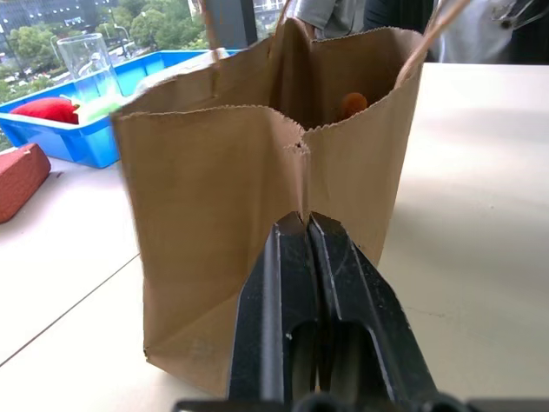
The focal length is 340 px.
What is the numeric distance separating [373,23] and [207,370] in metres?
0.89

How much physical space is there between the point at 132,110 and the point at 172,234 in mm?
49

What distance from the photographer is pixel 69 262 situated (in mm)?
290

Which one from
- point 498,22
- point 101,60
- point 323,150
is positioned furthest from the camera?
point 498,22

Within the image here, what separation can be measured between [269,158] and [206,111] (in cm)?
2.7

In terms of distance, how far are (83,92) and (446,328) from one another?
55.9 centimetres

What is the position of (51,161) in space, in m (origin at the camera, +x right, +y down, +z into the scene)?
(-0.310, -0.062, 0.473)

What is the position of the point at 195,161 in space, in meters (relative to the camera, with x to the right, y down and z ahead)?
(-0.029, -0.016, 0.126)

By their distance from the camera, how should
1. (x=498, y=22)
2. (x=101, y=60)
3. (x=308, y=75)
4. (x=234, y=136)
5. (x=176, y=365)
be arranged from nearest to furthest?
(x=234, y=136) < (x=176, y=365) < (x=308, y=75) < (x=101, y=60) < (x=498, y=22)

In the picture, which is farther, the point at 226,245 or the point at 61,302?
the point at 61,302

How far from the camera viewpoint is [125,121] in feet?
0.38

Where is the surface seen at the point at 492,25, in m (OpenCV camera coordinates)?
(0.473, -0.393, 0.736)

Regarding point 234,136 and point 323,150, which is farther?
point 234,136

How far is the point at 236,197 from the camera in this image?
0.449 ft

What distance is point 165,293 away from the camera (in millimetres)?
152

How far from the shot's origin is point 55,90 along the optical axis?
51.9 centimetres

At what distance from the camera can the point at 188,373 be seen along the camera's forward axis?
0.566 feet

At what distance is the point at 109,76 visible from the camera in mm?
519

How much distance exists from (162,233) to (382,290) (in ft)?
0.32

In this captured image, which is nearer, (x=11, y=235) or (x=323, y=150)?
(x=323, y=150)

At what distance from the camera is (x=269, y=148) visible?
0.12m

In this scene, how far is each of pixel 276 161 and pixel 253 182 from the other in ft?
0.06

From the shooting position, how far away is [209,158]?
0.13 m
